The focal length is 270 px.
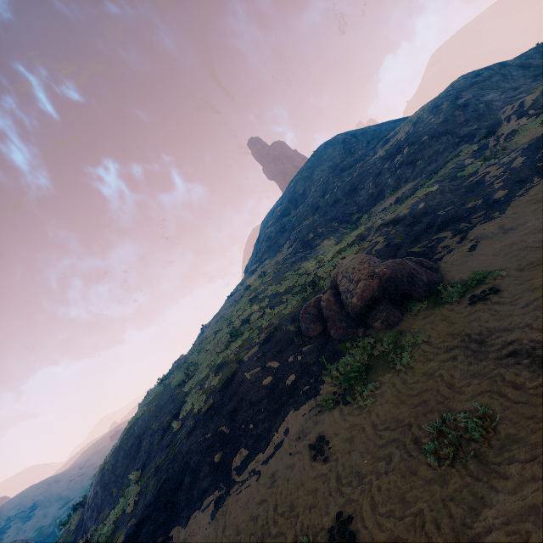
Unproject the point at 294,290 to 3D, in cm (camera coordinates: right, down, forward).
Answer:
(152, 125, 1772)

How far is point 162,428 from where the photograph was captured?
14414 mm

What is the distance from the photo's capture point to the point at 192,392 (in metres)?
14.4

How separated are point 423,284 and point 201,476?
1042cm

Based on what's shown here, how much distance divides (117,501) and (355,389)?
42.8 ft

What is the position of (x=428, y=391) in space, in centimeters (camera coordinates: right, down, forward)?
(354, 271, 614)

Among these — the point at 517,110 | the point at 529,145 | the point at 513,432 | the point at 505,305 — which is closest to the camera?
the point at 513,432

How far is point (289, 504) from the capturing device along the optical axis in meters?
6.39

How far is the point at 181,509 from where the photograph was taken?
9.46 meters

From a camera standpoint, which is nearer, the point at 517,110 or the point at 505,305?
the point at 505,305

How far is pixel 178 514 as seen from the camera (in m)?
9.45

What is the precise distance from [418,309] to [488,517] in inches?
266

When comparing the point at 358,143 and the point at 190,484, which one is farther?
the point at 358,143

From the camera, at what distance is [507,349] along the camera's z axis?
5.36 m

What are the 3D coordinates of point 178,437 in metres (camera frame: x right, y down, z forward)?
(-4.15, 7.40, 12.12)

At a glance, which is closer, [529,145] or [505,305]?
[505,305]

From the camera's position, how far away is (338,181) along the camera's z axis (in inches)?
1368

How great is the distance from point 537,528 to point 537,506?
0.24m

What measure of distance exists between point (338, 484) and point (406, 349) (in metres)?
4.01

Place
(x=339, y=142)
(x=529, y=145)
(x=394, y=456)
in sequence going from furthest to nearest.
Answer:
(x=339, y=142), (x=529, y=145), (x=394, y=456)

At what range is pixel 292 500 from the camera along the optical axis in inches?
253

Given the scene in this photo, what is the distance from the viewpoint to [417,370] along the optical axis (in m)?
7.02

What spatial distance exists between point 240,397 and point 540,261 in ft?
35.2
